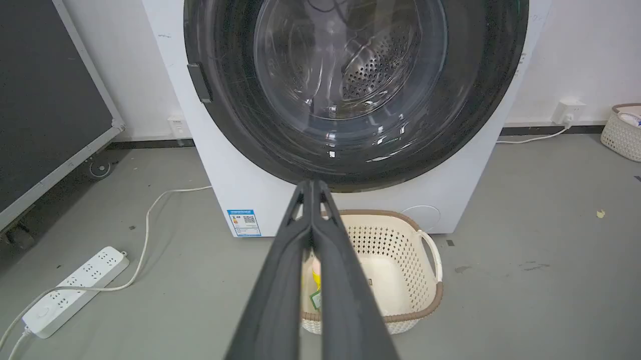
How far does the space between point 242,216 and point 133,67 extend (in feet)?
2.658

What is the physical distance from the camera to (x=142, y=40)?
0.879 metres

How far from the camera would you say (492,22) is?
0.315 meters

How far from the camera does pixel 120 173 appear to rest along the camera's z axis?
105.4 centimetres

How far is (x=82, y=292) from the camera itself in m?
0.595

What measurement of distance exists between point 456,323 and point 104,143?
132.3 centimetres

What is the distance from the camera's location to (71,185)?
3.326ft

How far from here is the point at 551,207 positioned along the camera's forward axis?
29.06 inches

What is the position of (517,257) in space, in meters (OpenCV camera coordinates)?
(0.530, 0.220, 0.620)

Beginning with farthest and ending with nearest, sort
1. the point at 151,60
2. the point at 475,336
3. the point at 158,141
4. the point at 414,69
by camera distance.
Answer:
the point at 158,141, the point at 151,60, the point at 475,336, the point at 414,69

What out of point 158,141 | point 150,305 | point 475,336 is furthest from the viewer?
point 158,141

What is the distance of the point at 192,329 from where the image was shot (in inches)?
21.30

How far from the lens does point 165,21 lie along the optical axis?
1.186ft

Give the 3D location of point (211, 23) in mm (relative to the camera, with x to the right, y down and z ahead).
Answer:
(-150, -217, 345)

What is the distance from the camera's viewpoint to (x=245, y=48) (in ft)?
1.280

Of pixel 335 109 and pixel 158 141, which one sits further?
pixel 158 141

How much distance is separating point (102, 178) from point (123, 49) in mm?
544

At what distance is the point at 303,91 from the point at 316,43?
3.42 inches

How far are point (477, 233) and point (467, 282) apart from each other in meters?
0.172

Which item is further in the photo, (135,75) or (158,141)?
(158,141)

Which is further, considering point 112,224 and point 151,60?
point 151,60

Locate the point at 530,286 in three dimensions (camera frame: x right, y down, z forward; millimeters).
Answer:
(514, 271, 560)

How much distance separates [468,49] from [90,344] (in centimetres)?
94.6
